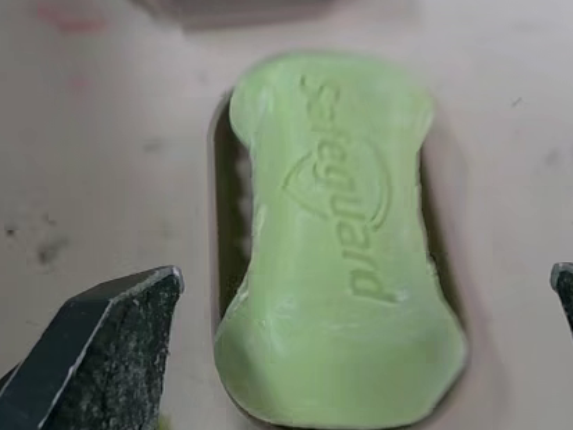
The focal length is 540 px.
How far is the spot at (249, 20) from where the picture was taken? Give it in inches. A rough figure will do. 7 inches
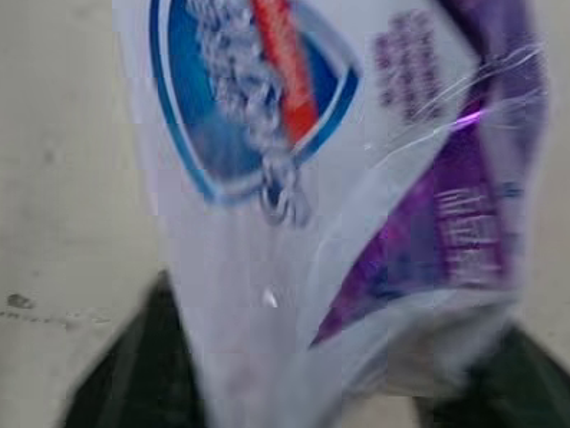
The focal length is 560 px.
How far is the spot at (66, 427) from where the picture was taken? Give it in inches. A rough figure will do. 3 inches
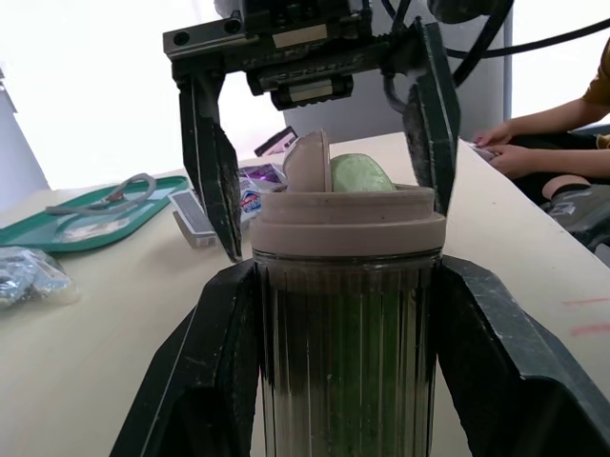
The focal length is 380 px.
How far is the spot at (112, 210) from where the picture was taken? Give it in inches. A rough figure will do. 20 inches
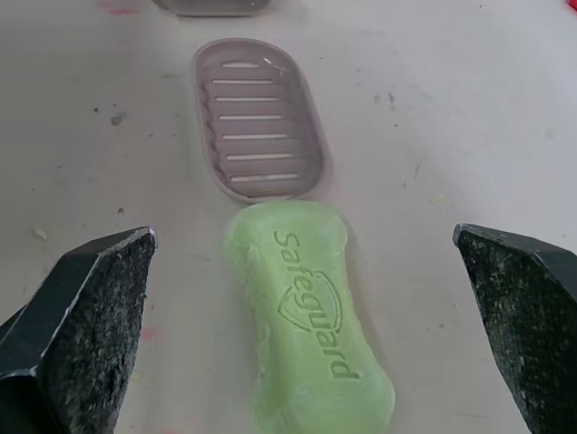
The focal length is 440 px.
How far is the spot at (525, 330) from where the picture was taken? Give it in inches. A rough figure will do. 3 inches
